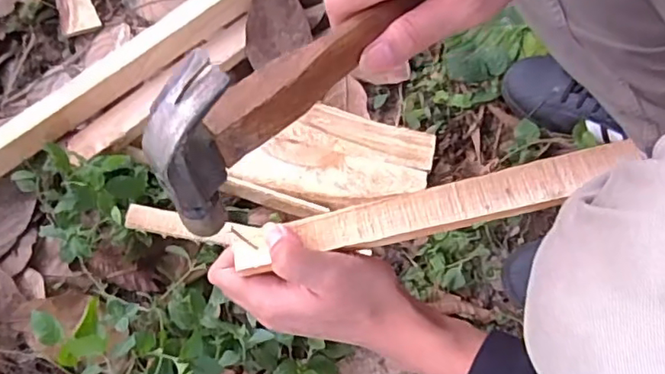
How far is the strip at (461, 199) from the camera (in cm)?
35.9
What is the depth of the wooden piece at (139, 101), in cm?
66.1
